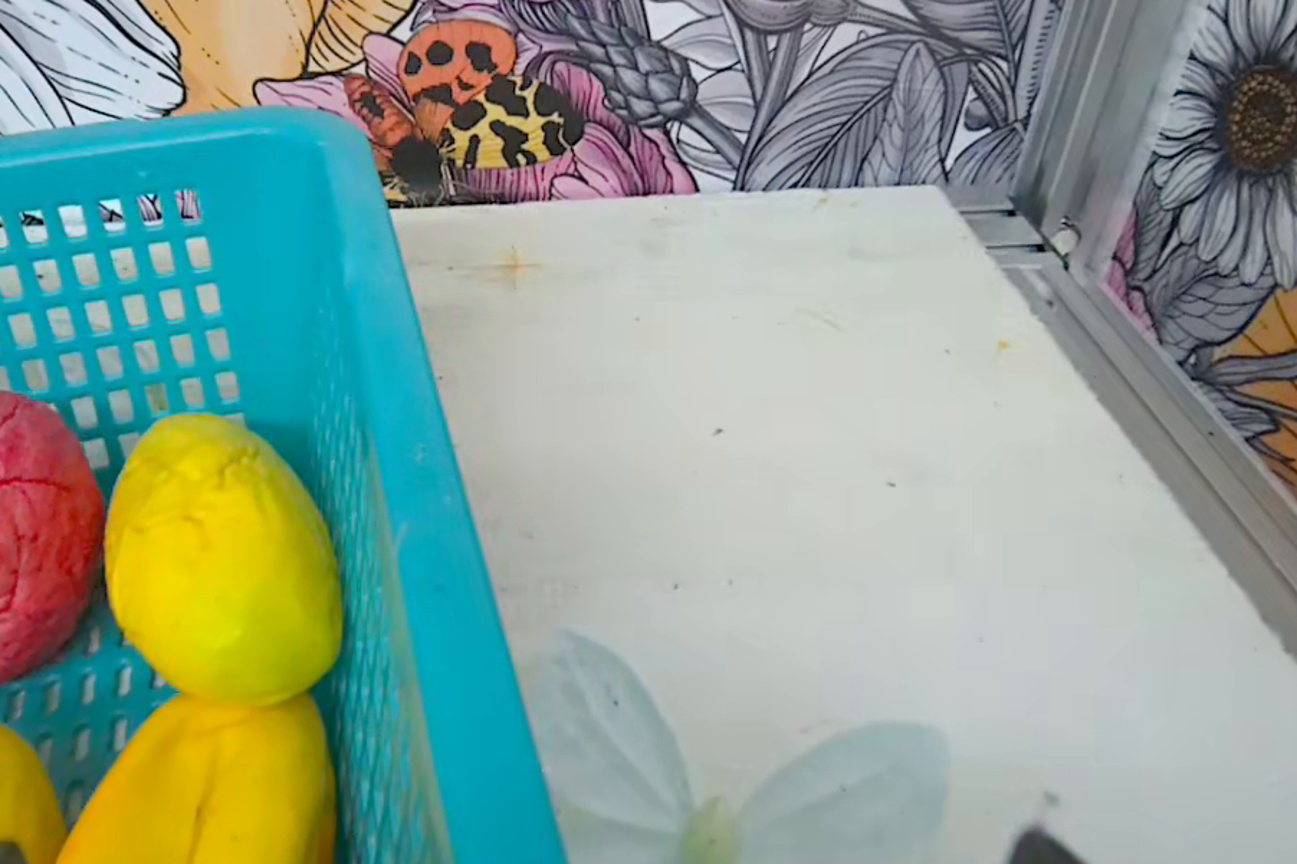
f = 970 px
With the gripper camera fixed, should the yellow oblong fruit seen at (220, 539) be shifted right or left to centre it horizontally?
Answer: right
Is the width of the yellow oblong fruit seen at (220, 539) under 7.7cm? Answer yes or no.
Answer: yes
